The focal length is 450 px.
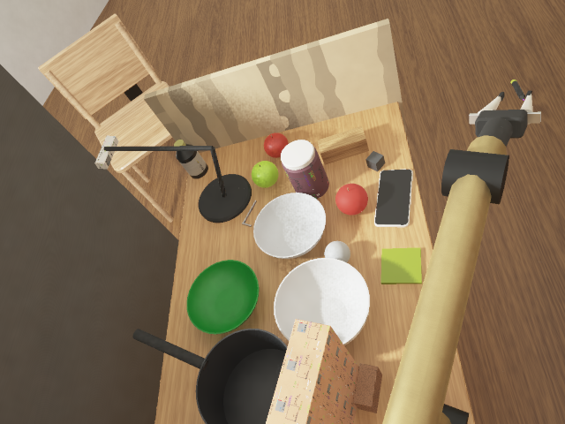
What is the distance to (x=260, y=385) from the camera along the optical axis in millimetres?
926

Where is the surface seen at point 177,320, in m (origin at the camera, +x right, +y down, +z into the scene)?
(-0.254, 0.260, 1.081)

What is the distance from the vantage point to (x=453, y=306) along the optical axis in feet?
1.617

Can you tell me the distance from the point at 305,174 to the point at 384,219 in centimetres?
20.9

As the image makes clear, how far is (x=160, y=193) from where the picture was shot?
2523mm

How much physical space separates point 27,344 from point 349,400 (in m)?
0.757

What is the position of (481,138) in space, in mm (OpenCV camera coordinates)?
(282, -105, 651)

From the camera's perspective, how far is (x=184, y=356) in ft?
2.899

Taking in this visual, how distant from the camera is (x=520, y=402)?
1455 mm

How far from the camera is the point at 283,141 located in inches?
48.14

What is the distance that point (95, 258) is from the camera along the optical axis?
52.46 inches

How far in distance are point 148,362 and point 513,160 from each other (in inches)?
64.59

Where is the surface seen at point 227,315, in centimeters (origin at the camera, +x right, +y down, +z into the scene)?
(-12.7, 23.9, 103.9)

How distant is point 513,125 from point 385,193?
1.329 feet

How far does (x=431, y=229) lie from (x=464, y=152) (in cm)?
132.4

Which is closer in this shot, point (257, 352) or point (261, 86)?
point (257, 352)

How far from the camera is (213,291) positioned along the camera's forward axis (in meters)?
1.084

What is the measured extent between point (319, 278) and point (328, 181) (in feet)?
0.908

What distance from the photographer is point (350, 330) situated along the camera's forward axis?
919 mm
